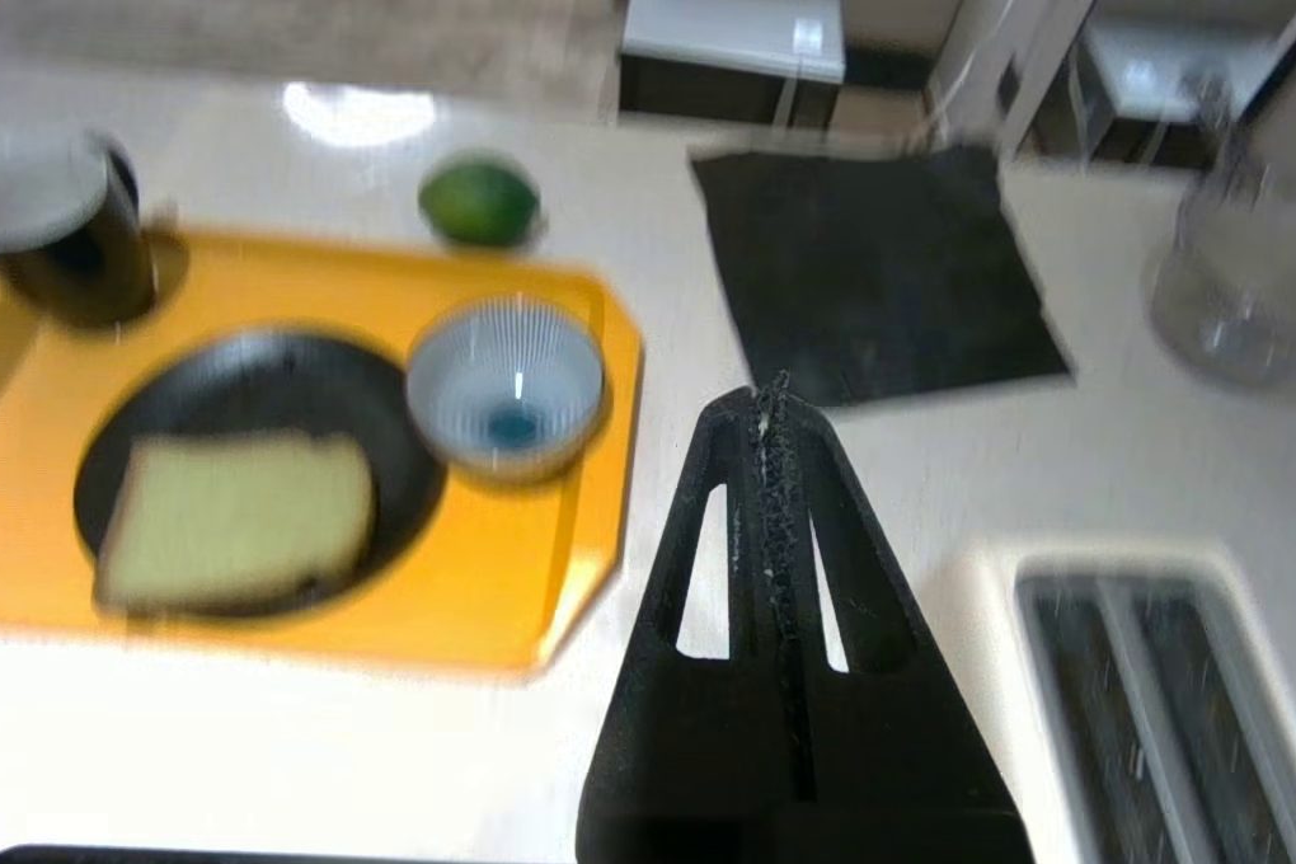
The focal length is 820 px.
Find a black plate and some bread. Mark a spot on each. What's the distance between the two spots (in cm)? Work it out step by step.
Black plate: pixel (273, 379), depth ≈ 51.4 cm
Bread: pixel (245, 506), depth ≈ 45.3 cm
Offset in the image plane ≈ 7.8 cm
Depth offset = 51.4 - 45.3 = 6.1 cm
Total distance = √(offset in the image plane² + depth offset²) = √(7.8² + 6.1²) = 9.9 cm
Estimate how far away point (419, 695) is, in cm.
44.0
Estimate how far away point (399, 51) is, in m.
2.030
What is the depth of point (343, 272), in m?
0.578
